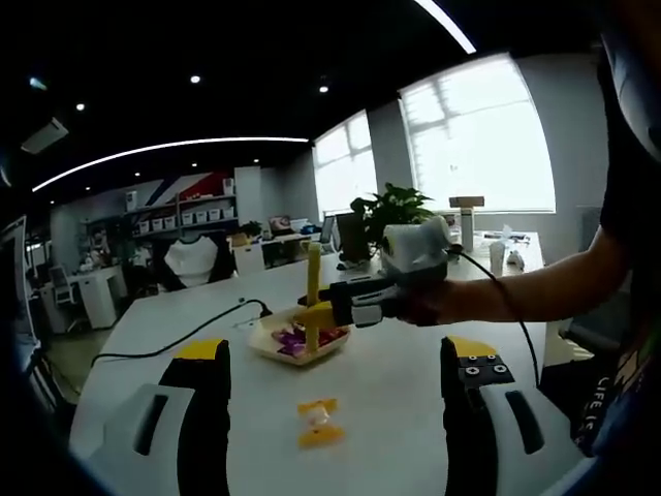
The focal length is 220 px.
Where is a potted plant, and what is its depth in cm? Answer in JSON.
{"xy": [386, 207], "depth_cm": 90.7}
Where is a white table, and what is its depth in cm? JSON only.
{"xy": [392, 383], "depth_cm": 26.1}
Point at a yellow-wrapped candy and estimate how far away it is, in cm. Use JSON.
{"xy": [318, 422], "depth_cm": 20.3}
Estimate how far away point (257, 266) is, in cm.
276.1
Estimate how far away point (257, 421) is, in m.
0.20
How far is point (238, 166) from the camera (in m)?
4.75
